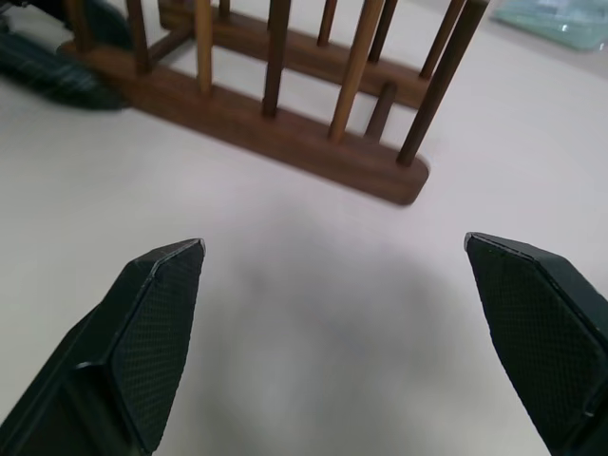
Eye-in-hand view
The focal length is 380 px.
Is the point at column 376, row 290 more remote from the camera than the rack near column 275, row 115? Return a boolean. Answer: false
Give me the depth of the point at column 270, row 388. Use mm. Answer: 121
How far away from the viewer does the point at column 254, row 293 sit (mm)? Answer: 141
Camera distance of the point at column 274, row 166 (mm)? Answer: 195
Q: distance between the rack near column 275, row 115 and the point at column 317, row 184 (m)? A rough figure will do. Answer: 0.04
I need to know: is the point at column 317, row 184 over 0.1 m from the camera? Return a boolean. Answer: true
